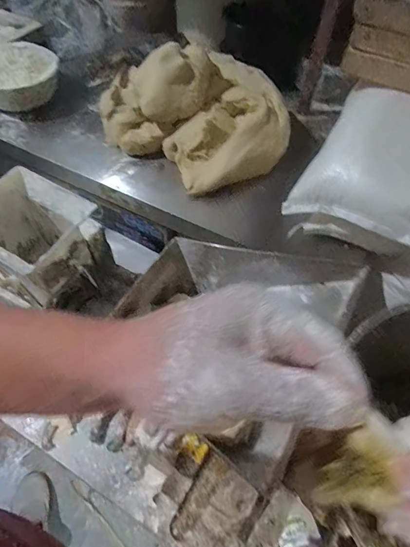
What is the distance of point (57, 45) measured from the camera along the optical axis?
3.458 feet

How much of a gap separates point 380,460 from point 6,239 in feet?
1.68

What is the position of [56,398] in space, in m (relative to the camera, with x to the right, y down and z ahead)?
(-0.077, 0.064, 0.197)

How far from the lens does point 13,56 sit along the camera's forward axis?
94.2 centimetres

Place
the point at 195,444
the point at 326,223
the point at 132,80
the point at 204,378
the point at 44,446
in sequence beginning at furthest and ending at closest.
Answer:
1. the point at 132,80
2. the point at 326,223
3. the point at 44,446
4. the point at 195,444
5. the point at 204,378

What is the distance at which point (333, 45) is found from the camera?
0.85 m

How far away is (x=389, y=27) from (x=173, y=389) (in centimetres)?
68.1

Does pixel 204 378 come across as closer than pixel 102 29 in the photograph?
Yes

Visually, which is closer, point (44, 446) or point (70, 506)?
point (44, 446)

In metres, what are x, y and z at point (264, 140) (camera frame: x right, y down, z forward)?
(0.119, -0.264, 0.757)

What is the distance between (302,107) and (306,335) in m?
0.93

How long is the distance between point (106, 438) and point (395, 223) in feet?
1.92

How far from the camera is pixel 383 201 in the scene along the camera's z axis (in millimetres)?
624

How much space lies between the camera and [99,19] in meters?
1.18

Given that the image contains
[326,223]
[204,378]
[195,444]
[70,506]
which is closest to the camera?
[204,378]

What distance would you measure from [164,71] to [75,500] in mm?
1189

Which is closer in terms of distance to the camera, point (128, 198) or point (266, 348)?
point (266, 348)

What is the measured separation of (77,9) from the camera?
3.712 ft

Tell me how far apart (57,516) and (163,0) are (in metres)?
1.66

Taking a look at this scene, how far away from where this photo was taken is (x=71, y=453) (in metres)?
0.62

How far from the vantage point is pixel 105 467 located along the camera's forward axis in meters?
0.61

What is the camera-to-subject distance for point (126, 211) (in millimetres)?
850

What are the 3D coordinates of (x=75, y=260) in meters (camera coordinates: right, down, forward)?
(-0.168, -0.017, 0.495)
